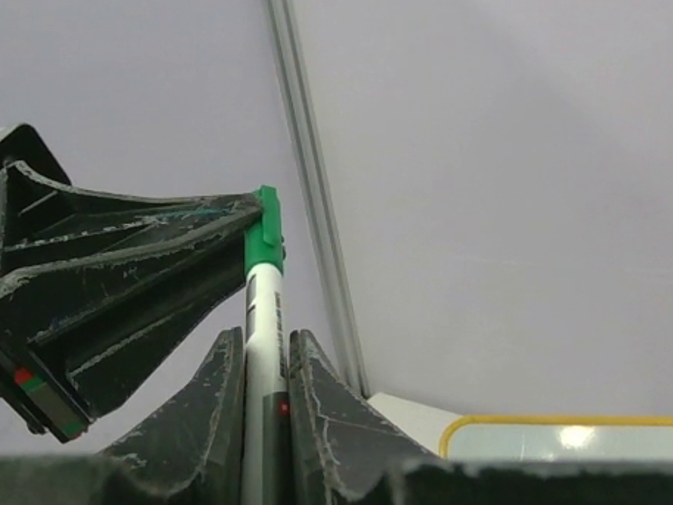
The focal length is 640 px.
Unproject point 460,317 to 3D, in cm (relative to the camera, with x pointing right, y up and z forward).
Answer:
(16.3, -8.7, 86.9)

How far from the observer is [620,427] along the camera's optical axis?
1.431ft

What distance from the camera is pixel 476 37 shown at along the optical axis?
0.725 metres

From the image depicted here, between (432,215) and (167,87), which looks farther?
(432,215)

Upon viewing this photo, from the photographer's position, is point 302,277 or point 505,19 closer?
point 505,19

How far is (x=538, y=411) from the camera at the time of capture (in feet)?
2.751

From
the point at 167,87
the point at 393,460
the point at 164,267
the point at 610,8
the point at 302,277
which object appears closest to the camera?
the point at 393,460

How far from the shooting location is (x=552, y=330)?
30.95 inches

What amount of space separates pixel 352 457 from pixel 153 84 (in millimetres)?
746

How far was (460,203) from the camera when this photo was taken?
31.93 inches

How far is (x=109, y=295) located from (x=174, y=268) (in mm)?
20

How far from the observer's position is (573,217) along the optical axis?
2.378 feet

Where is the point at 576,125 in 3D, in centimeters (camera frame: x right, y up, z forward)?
(24.7, 13.1, 68.9)

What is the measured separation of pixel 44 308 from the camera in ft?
0.574

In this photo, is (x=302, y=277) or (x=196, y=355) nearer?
(x=196, y=355)

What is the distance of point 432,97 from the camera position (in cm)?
78.5

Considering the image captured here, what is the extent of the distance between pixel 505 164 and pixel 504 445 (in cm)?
38.6

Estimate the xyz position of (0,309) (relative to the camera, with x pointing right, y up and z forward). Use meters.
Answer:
(-0.094, -0.016, 0.170)

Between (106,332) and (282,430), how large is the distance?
103 millimetres

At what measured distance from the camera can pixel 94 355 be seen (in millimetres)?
190

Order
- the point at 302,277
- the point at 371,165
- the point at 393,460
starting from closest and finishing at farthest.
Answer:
1. the point at 393,460
2. the point at 371,165
3. the point at 302,277

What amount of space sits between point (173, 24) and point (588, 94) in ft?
1.566

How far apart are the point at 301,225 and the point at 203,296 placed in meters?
0.753
